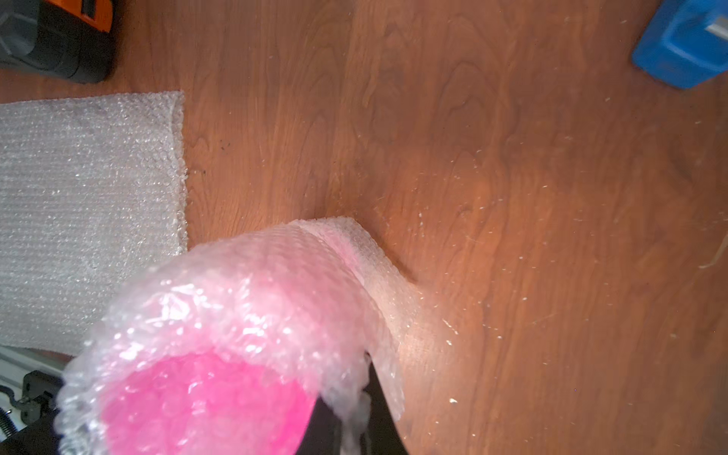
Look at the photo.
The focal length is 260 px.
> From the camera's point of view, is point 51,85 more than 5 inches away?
Yes
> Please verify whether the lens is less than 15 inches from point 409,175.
Yes
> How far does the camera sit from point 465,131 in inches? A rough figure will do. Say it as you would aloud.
Nine inches
